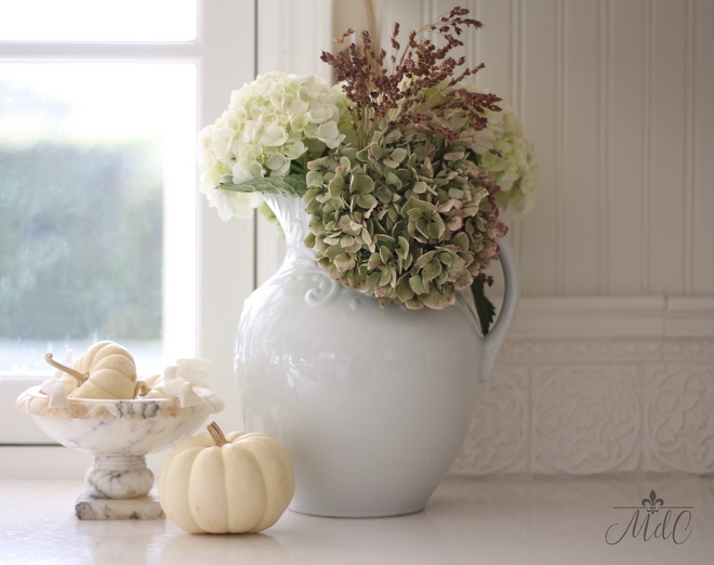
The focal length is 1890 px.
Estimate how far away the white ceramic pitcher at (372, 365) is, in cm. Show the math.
Opposite edges: (300, 198), (300, 512)
True size ~ 23.9 cm
Size in pixels = 512 - 198 = 314 px
Distance from the camera = focal length * true size / size in pixels = 1890 * 23.9 / 314 = 143.9 cm
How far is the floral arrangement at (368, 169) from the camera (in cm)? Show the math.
Opposite edges: (200, 169), (536, 169)
True size ~ 25.3 cm
Size in pixels = 536 - 200 = 336 px
Distance from the camera = focal length * true size / size in pixels = 1890 * 25.3 / 336 = 142.3 cm
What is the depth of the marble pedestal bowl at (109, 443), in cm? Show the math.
Opposite edges: (16, 403), (223, 404)
True size ~ 15.9 cm
Size in pixels = sqrt((223 - 16)**2 + (404 - 403)**2) = 207 px
Distance from the camera = focal length * true size / size in pixels = 1890 * 15.9 / 207 = 145.2 cm
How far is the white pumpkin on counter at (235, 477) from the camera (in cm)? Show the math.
Opposite edges: (158, 483), (295, 482)
True size ~ 10.0 cm
Size in pixels = sqrt((295 - 158)**2 + (483 - 482)**2) = 137 px
Distance from the camera = focal length * true size / size in pixels = 1890 * 10.0 / 137 = 138.0 cm
